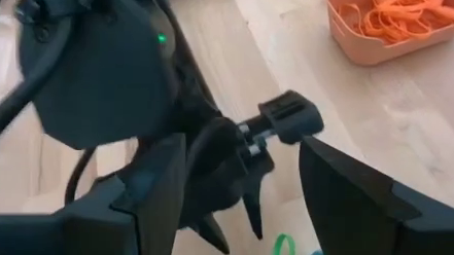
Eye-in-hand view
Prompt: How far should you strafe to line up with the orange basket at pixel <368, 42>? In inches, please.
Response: 5.9 in to the right

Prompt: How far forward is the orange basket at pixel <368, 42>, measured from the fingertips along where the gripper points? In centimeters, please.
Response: 25.3 cm

